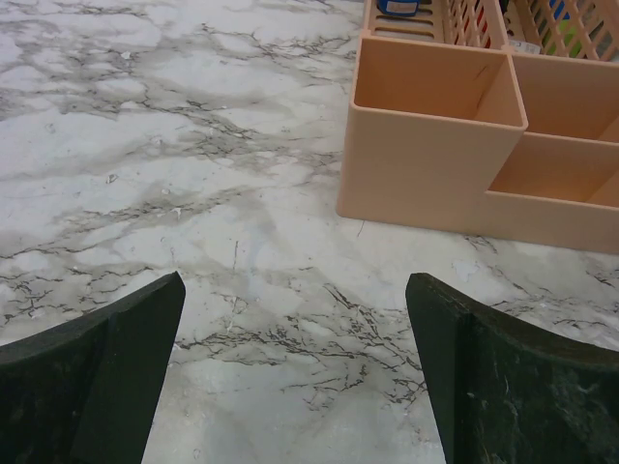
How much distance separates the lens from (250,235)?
242 millimetres

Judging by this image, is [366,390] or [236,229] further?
[236,229]

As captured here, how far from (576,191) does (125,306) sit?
258 mm

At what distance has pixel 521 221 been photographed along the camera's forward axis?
0.229 meters

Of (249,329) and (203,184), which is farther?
(203,184)

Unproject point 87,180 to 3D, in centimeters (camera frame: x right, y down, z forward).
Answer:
(-15.6, -3.7, 26.3)

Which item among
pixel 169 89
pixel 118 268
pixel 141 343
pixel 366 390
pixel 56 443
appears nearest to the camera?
pixel 56 443

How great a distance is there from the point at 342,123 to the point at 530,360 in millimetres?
259

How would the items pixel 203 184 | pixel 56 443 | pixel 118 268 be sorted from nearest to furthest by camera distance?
pixel 56 443
pixel 118 268
pixel 203 184

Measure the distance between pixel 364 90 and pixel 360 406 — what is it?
0.594 feet

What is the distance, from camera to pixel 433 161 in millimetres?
198

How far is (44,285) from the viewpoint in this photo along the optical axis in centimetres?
21.9

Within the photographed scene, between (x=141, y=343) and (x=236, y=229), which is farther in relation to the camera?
(x=236, y=229)

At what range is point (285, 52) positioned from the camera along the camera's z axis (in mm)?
353

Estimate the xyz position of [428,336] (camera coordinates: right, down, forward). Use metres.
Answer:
(0.039, 0.034, 0.126)

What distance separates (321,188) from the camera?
0.265 m

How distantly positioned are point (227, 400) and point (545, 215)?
0.205 meters

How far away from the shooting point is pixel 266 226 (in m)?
0.246

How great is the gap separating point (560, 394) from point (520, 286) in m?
0.189

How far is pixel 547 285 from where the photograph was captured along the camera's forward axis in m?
0.229

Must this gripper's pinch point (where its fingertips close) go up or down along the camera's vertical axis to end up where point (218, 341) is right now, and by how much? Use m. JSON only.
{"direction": "down", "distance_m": 0.040}

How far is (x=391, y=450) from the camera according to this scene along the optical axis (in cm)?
17.9

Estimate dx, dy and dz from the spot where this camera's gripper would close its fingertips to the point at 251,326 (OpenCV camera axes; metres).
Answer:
(-0.026, 0.033, 0.061)

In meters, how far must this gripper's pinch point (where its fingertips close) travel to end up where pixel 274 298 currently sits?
0.074

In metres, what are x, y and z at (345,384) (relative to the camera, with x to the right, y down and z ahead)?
(0.018, 0.077, 0.195)

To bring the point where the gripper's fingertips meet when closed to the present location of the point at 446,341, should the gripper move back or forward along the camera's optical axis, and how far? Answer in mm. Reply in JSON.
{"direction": "back", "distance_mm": 40}

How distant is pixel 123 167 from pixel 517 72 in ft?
0.859
